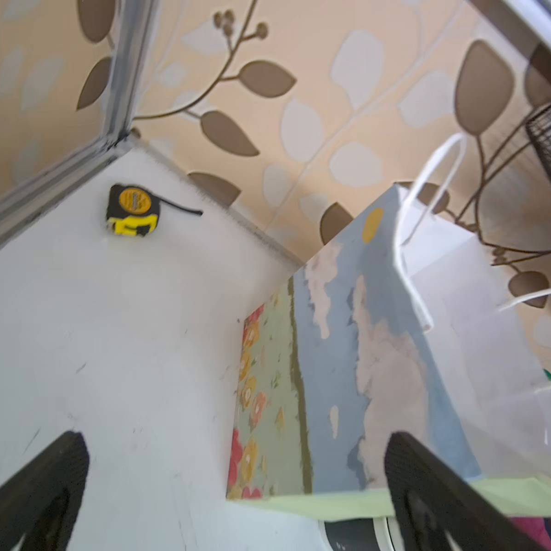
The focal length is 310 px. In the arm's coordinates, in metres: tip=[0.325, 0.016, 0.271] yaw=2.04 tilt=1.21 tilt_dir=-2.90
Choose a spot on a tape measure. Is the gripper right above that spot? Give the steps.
Tape measure: pixel (133, 205)
Where the gripper would land: (89, 506)
Gap right in the image ≈ -0.037 m (measured in the arm's xy plane; from this camera angle, the point appears right of the landing spot)
Gap up in the image ≈ 0.309 m
Image right, in the arm's axes = (cos(yaw), sin(yaw)) = (cos(2.04), sin(2.04)) = (-0.452, 0.892)
Image up, in the arm's axes = (-sin(yaw), cos(yaw)) = (-0.892, -0.452)
Move = gap right * image right + gap up * image up = -0.037 * (-0.452, 0.892) + 0.309 * (-0.892, -0.452) = (-0.259, -0.173) m
Target = tip + move = (0.325, 0.016) + (-0.259, -0.173) = (0.066, -0.157) m
Length of the move = sqrt((-0.259)^2 + (-0.173)^2) = 0.311 m
Lined up (within 0.02 m)? 0.311 >= 0.02, so no
